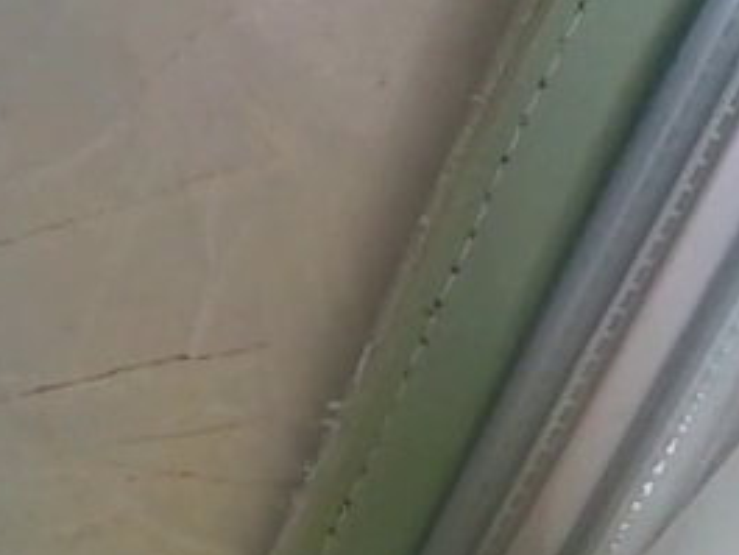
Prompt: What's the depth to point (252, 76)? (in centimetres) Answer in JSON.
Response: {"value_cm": 7.4}

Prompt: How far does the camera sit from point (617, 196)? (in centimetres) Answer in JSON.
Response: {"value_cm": 7.6}

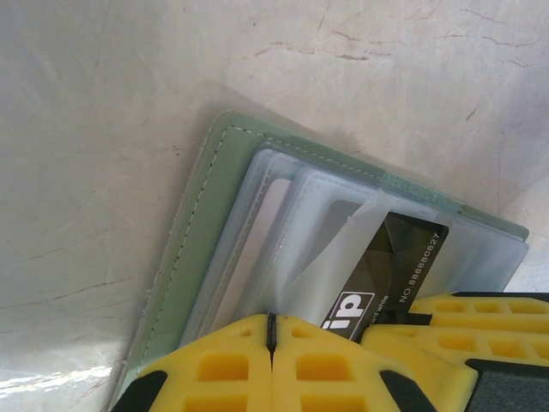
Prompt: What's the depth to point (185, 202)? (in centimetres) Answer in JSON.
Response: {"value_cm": 7.9}

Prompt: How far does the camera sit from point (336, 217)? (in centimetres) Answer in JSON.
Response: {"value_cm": 8.8}

